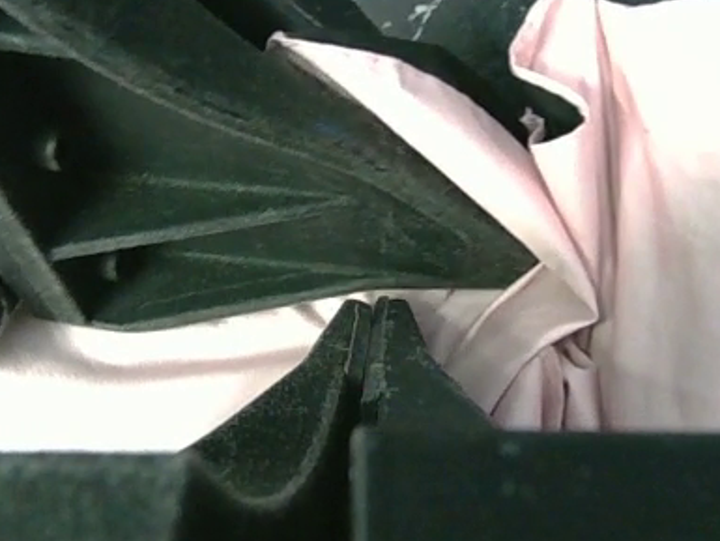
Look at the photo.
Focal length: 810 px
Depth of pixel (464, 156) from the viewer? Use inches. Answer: 4.7
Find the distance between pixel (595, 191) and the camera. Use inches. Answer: 4.7
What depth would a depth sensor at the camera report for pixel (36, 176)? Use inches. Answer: 4.6
